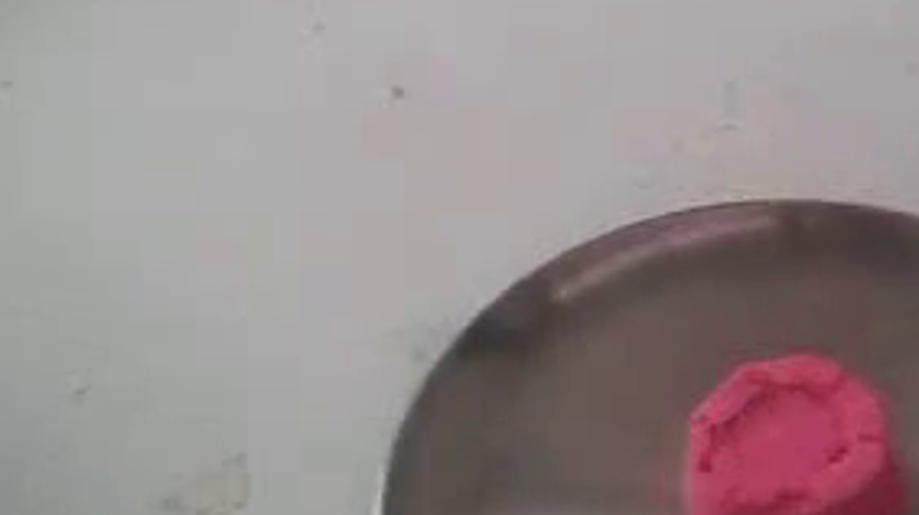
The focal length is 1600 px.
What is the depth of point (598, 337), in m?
0.562
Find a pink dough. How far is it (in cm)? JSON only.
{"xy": [796, 490], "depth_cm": 47.8}
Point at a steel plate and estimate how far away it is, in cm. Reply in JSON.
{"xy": [536, 467], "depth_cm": 53.0}
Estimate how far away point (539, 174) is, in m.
0.637
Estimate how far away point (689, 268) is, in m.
0.579
